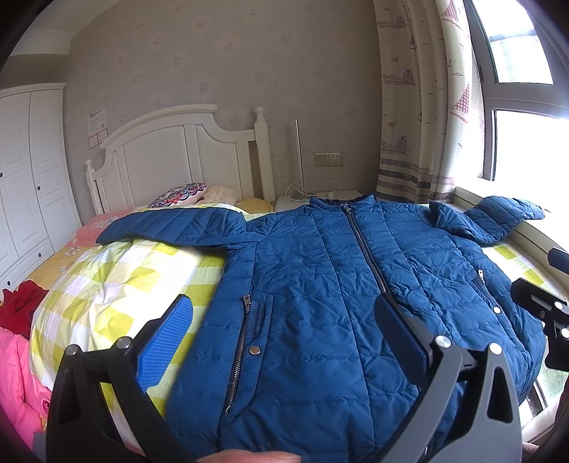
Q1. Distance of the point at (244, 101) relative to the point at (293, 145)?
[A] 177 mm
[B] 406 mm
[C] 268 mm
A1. [B]

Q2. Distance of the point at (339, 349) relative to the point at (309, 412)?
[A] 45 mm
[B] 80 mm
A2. [B]

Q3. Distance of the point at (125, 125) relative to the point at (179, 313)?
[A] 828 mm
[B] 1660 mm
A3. [B]

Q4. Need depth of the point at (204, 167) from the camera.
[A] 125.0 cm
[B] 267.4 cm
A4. [A]

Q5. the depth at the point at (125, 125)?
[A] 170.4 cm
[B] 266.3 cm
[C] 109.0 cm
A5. [C]

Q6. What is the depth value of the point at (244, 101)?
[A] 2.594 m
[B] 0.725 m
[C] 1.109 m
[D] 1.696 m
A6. [C]

